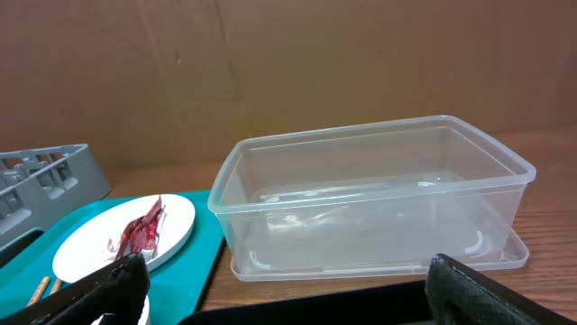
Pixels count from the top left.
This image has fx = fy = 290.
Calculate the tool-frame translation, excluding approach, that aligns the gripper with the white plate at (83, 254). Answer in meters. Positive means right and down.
-0.275, 0.205
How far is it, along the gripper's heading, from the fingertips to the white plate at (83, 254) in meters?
0.230
